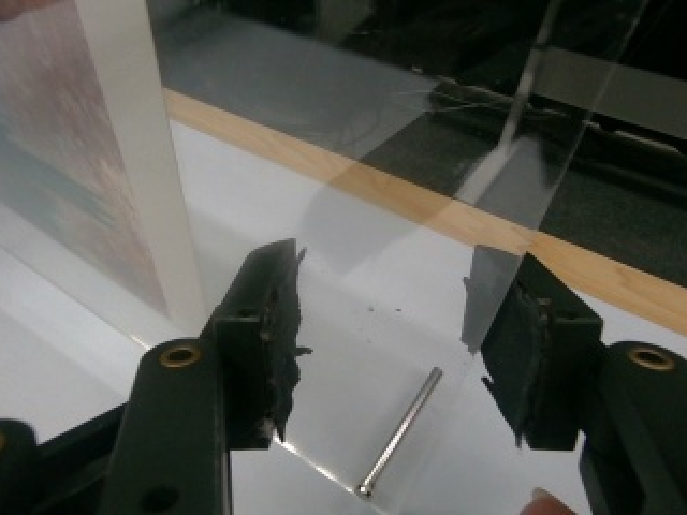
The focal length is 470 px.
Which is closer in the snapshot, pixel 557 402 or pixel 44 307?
pixel 557 402

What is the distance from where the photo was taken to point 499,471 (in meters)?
0.211

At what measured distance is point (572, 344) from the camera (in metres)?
0.074

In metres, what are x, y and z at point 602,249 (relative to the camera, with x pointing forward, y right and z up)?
(1.365, 0.755, 0.022)

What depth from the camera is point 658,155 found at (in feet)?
5.847

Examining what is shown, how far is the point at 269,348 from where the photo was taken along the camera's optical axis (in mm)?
75

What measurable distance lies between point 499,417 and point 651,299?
175mm

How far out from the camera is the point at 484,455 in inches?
8.48

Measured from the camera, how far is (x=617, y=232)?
143.0 centimetres

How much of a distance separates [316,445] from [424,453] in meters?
0.049

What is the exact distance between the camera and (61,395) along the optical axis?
21.7 cm

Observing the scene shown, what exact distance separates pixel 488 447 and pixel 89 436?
7.73 inches

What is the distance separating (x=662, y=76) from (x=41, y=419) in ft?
5.504

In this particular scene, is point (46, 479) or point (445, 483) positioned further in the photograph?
point (445, 483)

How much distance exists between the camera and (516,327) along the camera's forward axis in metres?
0.083

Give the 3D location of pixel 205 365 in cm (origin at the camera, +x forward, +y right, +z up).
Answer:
(6.8, -2.0, -1.6)

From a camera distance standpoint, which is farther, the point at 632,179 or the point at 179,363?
the point at 632,179
